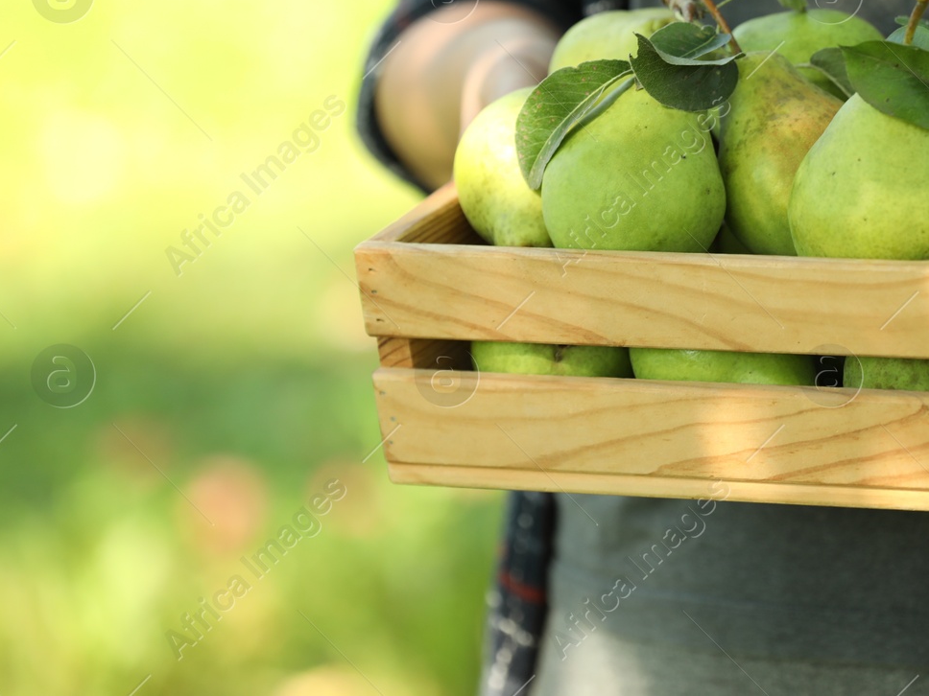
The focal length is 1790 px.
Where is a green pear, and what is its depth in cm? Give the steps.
Pixel: (767, 148)
Opposite edges: (753, 251), (781, 56)
Apparent span = sqrt((781 - 753)**2 + (251 - 56)**2) = 197 px
Physical span ~ 8.4 cm
Depth = focal length * physical span / apparent span = 1790 * 8.4 / 197 = 76.3 cm
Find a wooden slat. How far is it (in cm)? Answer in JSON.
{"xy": [666, 297], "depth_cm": 71.1}
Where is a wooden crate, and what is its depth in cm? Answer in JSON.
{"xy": [726, 425], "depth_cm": 72.1}
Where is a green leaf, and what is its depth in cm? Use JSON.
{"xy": [915, 82], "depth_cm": 69.3}
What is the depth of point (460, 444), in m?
0.76
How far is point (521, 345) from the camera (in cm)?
75.1
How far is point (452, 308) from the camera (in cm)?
74.7
